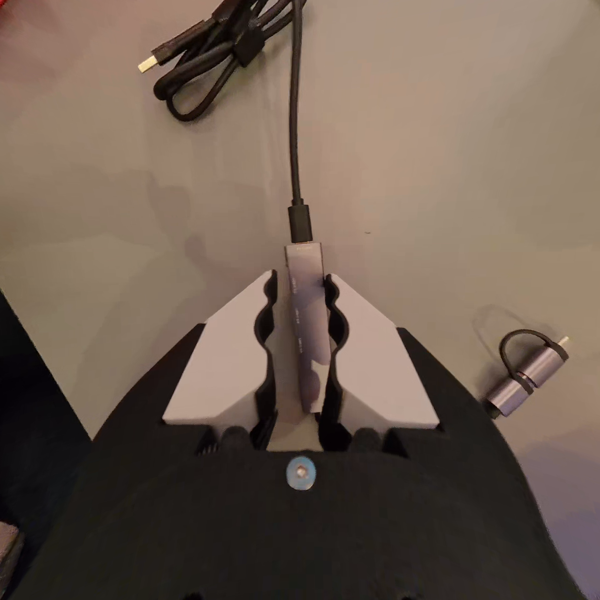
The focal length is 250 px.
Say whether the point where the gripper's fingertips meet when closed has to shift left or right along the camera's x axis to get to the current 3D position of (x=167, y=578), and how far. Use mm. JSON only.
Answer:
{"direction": "left", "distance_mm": 20}

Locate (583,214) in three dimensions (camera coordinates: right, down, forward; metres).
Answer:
(0.172, -0.052, 0.153)

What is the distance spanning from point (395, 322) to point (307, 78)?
179mm

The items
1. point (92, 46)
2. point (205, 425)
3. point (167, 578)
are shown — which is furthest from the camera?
point (92, 46)

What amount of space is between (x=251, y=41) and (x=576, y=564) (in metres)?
0.378

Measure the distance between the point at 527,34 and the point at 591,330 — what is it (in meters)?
0.190

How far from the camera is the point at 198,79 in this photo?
186 millimetres

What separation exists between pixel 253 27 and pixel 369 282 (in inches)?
7.11

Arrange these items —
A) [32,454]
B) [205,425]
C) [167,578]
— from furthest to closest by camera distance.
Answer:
[32,454] → [205,425] → [167,578]

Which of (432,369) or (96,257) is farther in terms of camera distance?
(96,257)

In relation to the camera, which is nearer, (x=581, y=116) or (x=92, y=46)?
(x=581, y=116)

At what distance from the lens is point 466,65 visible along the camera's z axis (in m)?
0.164

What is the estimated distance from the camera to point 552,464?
0.490ft

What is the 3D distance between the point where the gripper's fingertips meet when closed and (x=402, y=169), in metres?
0.099

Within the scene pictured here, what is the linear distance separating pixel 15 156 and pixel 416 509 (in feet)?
1.086

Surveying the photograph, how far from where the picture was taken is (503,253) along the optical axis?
15.7 centimetres

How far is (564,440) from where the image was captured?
0.149 metres

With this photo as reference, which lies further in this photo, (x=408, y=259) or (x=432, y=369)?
(x=408, y=259)

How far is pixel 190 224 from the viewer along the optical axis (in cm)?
18.3

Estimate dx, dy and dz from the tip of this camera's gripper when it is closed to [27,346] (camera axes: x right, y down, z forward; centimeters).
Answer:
(-29.0, 6.4, 11.5)

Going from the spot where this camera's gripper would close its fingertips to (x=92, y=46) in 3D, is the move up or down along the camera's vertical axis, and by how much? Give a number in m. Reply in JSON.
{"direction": "up", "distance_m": 0.183}

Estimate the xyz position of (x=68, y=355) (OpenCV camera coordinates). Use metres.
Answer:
(-0.175, 0.042, 0.190)

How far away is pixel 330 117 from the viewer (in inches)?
6.83

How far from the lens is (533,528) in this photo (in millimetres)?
46

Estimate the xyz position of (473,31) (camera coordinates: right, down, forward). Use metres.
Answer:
(0.113, -0.175, 0.164)

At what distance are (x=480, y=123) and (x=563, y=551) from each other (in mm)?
262

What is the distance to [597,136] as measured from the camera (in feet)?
0.502
